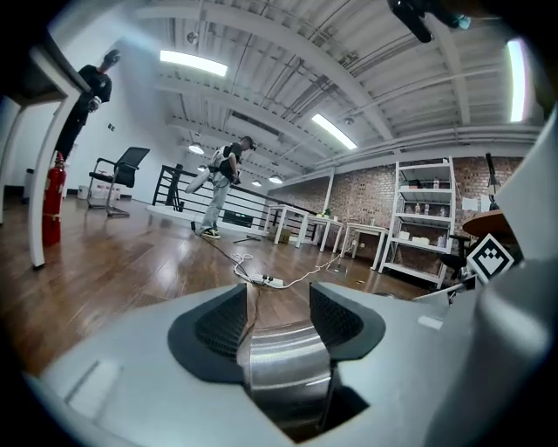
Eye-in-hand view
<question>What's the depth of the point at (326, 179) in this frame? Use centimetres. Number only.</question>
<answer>429.6</answer>
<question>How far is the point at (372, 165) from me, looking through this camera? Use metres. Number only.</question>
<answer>2.847</answer>
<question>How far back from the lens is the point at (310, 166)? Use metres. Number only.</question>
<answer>5.114</answer>
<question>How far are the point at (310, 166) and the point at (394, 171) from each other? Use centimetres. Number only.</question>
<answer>327.9</answer>
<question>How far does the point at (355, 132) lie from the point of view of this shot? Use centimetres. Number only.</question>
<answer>257.6</answer>
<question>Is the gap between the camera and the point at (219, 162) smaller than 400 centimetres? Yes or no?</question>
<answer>yes</answer>
